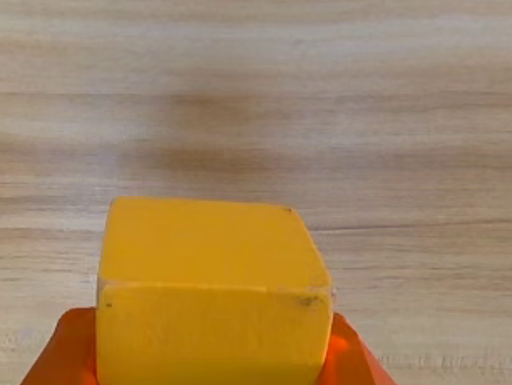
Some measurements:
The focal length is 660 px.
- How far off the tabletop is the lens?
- 0.216 m
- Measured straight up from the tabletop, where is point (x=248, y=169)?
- 0.000 m
